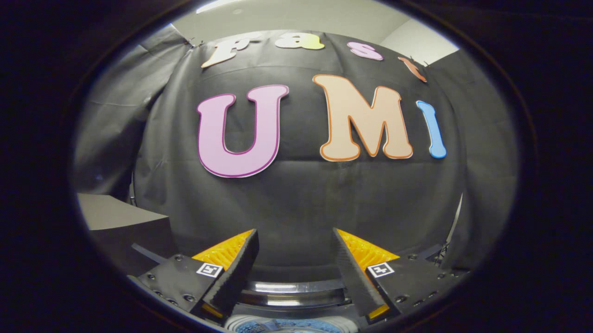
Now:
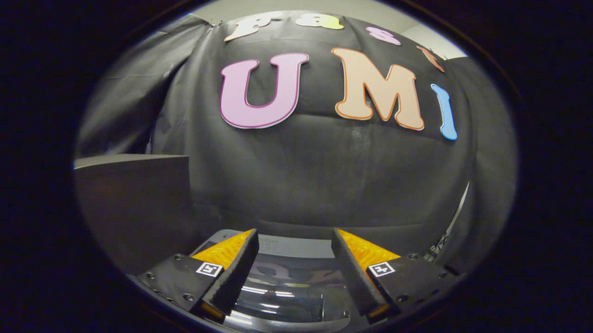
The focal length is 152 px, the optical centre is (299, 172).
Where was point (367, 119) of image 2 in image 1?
[355, 158]
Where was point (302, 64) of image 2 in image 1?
[281, 98]
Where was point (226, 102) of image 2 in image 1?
[204, 147]
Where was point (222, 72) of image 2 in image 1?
[198, 108]
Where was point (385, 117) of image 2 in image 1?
[373, 152]
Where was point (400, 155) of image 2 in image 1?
[390, 189]
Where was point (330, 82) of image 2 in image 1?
[312, 119]
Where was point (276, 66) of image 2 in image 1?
[254, 103]
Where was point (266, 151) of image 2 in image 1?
[251, 200]
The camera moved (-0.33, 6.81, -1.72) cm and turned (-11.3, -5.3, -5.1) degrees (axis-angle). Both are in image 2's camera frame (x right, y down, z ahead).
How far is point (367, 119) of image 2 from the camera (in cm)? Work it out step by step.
Match in image 1: (355, 158)
Lens distortion: too large to triangulate
Depth ≈ 37.1 cm
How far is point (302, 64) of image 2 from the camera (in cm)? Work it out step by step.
Match in image 1: (281, 98)
Lens distortion: too large to triangulate
Depth ≈ 35.2 cm
